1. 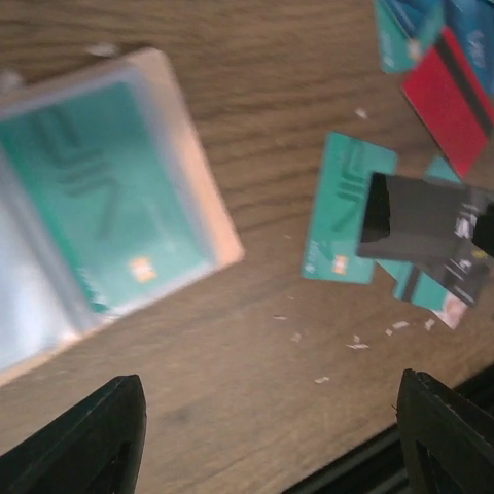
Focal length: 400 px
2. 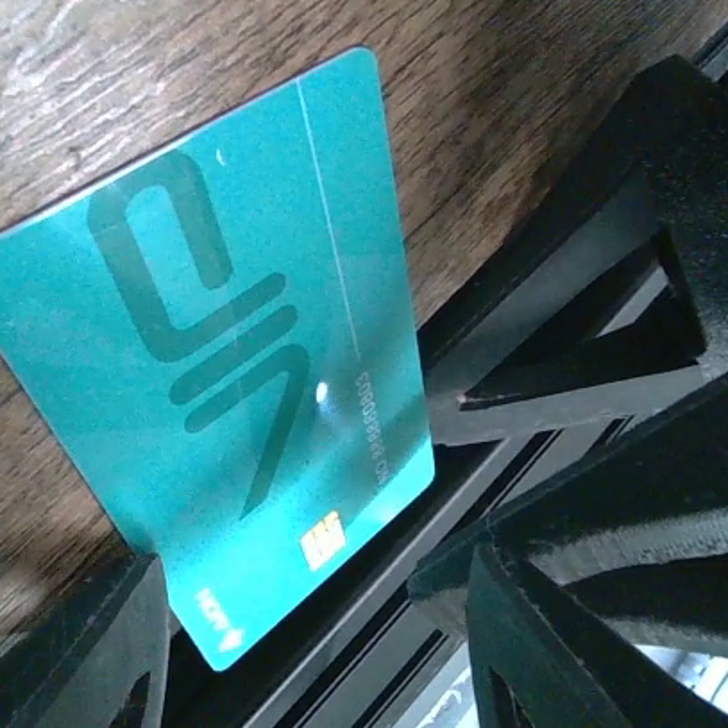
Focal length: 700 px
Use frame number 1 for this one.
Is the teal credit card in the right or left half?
Right.
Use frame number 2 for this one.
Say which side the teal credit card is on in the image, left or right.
Left.
